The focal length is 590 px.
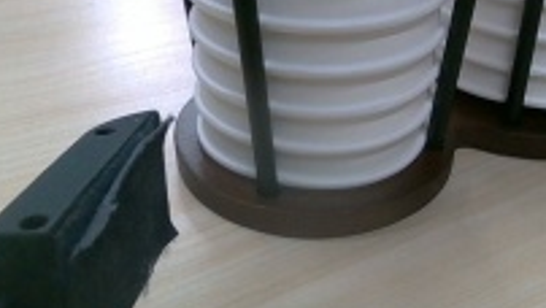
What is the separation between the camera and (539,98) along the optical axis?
21.8 cm

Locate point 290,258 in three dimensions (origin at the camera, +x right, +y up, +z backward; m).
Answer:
(0.006, -0.032, -0.186)

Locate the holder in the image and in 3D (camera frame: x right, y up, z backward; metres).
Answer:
(314, 195), at (0.014, -0.013, -0.193)

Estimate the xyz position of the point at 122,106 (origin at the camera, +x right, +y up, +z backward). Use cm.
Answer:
(-6.6, 2.1, -26.4)

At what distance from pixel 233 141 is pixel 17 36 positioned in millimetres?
190

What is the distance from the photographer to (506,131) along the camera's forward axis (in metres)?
0.22

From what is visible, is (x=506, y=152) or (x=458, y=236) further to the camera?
(x=506, y=152)

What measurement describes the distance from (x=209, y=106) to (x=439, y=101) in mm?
79

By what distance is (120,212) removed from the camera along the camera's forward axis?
0.267 feet

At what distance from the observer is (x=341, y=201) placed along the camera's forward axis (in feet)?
0.63

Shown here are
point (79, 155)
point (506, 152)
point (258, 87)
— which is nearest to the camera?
point (79, 155)

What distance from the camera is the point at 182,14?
0.35 metres

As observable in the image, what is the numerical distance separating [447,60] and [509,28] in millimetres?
36

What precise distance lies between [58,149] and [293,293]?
116mm

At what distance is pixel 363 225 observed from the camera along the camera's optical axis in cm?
19.2

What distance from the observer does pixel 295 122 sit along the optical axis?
0.593 feet

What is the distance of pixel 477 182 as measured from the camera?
21.4 cm

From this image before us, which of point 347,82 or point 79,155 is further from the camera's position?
point 347,82
